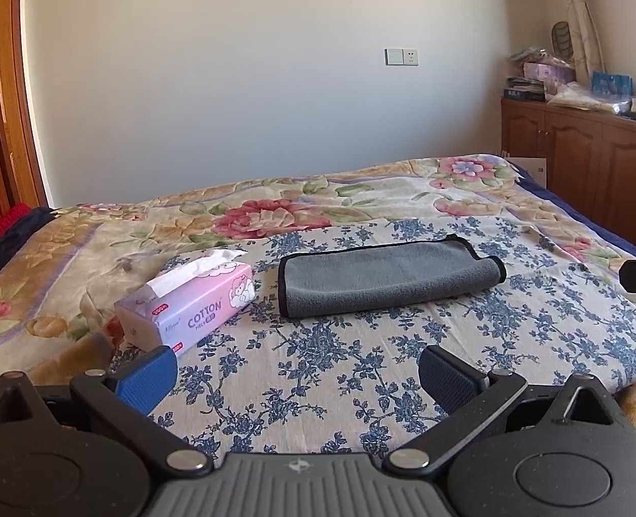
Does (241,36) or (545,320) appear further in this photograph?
(241,36)

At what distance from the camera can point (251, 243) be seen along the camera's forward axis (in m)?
0.656

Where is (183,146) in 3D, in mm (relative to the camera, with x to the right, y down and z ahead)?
(-628, -532, 1644)

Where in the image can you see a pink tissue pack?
(190, 303)

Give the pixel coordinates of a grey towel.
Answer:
(387, 276)

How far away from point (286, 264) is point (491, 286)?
290mm

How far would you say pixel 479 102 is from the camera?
1.721m

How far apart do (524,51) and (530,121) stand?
38.0cm

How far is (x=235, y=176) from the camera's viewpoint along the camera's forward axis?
1.739 m

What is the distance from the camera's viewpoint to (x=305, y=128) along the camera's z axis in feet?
5.548

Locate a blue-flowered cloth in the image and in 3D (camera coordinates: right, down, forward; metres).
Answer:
(347, 366), at (0.029, 0.103, 0.350)

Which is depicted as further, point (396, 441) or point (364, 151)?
point (364, 151)

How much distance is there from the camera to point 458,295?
0.450 metres

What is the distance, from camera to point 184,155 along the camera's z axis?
166.1 centimetres

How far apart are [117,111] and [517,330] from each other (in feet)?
5.942

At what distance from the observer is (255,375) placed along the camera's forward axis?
0.345 m

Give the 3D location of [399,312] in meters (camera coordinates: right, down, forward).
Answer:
(0.094, 0.062, 0.428)

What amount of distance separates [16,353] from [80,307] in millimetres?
139

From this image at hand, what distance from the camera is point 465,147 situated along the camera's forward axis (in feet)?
5.951
